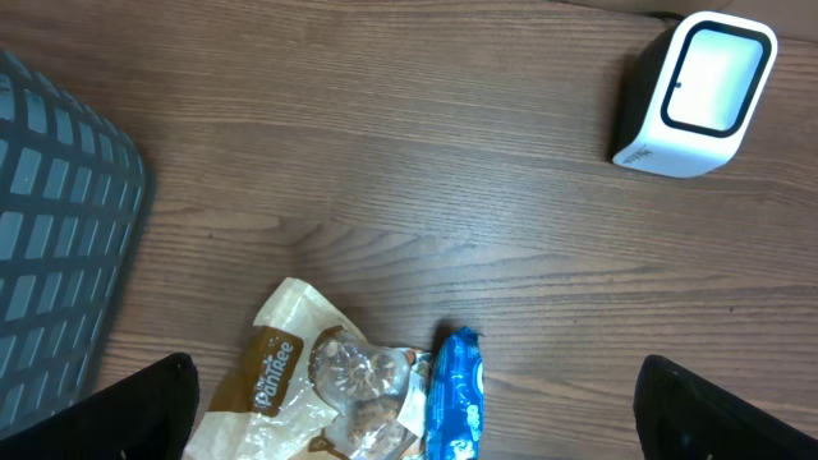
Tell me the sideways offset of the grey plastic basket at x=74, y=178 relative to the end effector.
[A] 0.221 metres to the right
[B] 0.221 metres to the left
[B]
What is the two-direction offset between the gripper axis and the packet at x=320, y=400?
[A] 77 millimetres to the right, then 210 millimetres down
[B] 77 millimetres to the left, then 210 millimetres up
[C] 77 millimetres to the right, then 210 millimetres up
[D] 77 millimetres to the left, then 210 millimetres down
[D]
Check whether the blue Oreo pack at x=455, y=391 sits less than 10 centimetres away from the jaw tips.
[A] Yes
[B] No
[B]
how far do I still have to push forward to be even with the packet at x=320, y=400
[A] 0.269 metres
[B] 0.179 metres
[B]
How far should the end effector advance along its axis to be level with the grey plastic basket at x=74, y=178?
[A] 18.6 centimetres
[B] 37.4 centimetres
[A]
